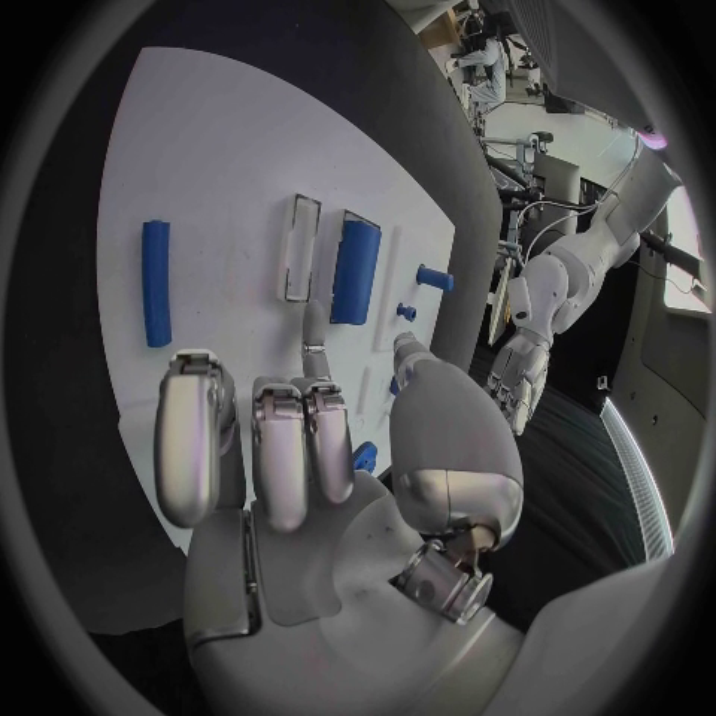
Q1. I need to know if point (319, 246) is closer than 33 centimetres to the camera.
Options: No | Yes
A1. Yes

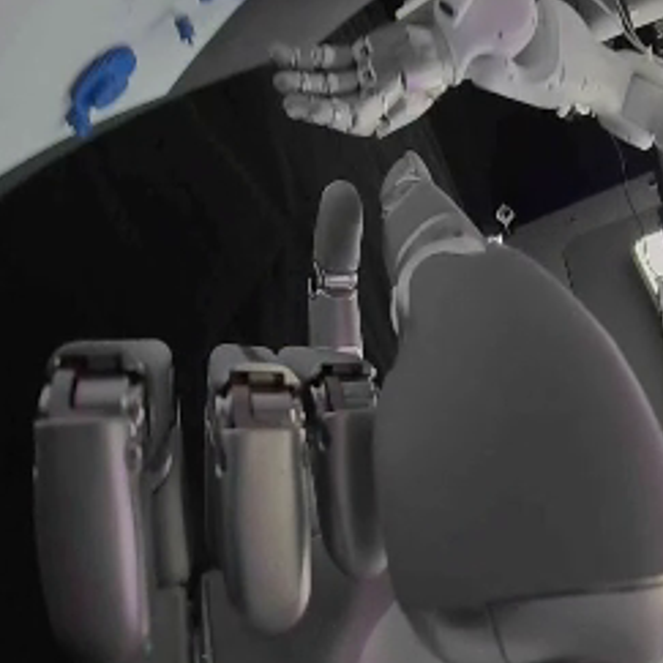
Q2. I need to know if point (115, 94) is closer than 10 centimetres to the camera.
Options: Yes | No
A2. No

